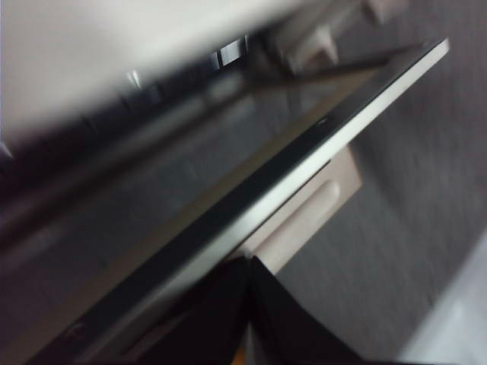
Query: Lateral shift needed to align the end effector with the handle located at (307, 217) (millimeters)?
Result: Close to 25 millimeters right.
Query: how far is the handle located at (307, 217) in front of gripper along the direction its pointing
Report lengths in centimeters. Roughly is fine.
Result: I'd say 3 centimeters.
